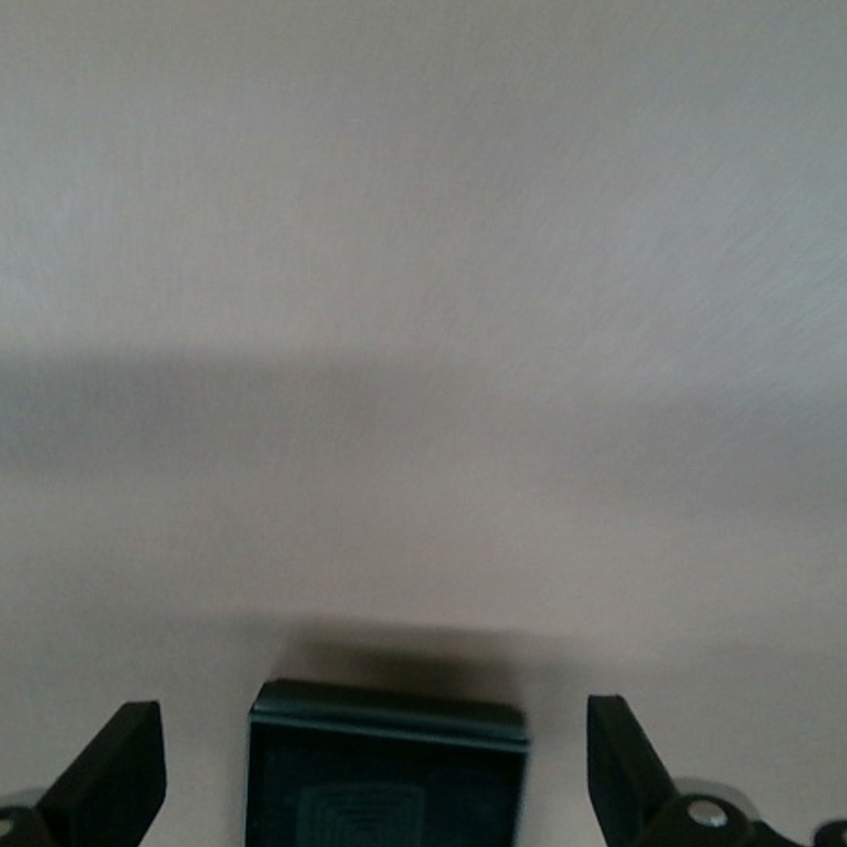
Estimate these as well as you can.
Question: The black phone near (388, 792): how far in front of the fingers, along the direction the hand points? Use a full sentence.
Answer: The black phone near (388, 792) lies ahead of the gripper tips, along the gripper axis, by 0.5 inches.

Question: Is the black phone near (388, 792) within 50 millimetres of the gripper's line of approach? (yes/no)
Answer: yes

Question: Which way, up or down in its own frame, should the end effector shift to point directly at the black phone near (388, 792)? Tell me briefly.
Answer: It's down in the gripper's frame.

